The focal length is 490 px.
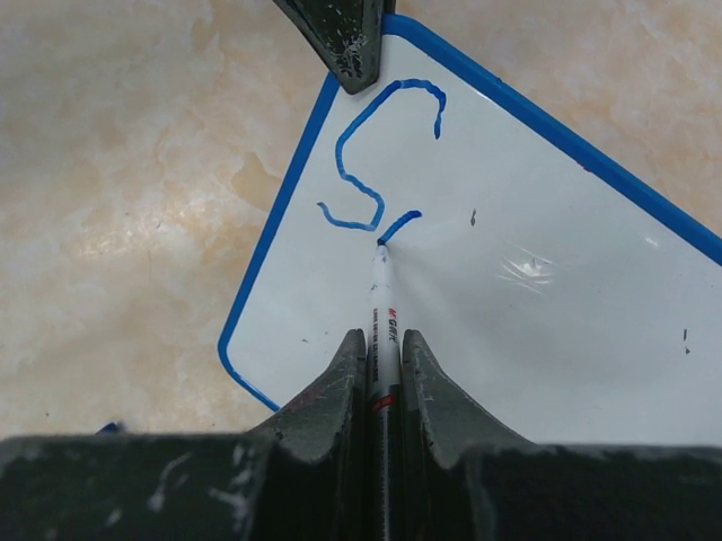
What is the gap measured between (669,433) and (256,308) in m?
0.190

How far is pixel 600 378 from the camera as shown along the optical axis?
0.180 m

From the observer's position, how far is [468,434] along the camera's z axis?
71 mm

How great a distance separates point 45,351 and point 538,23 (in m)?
0.402

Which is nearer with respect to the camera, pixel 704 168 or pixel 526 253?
pixel 526 253

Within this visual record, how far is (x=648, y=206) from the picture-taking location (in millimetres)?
145

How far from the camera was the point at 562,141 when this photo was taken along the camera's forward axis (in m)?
0.147

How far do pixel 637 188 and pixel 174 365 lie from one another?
0.271 metres

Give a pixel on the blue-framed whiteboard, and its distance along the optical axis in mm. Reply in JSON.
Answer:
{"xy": [579, 351], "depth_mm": 179}

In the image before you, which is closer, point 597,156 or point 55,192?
point 597,156

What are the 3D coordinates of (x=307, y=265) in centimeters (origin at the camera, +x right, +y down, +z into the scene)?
(-2.3, -0.2, 22.1)

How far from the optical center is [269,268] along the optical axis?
0.232 metres

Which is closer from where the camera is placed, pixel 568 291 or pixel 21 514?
pixel 21 514

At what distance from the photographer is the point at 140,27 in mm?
347

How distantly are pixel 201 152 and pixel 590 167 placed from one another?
0.851 ft

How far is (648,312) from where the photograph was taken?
0.160m

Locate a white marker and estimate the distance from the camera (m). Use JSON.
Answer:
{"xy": [381, 295], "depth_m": 0.160}

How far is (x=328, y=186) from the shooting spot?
19.5 cm

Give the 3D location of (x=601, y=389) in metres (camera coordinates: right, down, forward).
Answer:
(0.094, 0.047, 0.182)
